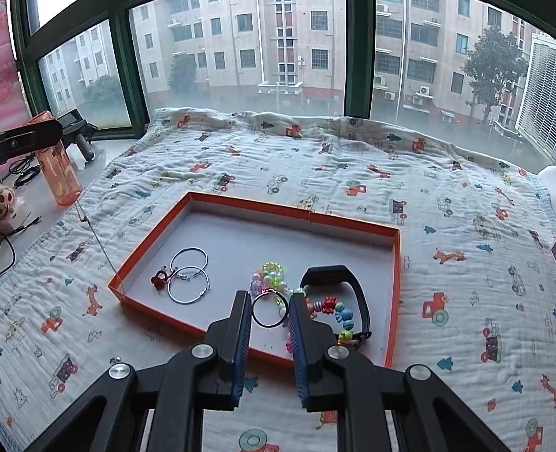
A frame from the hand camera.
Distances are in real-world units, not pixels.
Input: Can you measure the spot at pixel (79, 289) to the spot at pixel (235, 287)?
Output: ~0.221 m
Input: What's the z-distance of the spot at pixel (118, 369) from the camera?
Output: ~0.063 m
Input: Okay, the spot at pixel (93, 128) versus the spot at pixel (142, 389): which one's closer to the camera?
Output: the spot at pixel (142, 389)
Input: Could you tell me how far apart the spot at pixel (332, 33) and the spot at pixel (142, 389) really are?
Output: ~0.608 m
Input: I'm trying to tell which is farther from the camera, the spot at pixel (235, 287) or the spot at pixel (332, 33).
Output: the spot at pixel (332, 33)
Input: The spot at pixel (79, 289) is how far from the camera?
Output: ~0.288 m
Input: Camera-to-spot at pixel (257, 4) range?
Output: ~0.438 m
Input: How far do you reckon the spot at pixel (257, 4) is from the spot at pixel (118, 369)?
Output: ~0.643 m
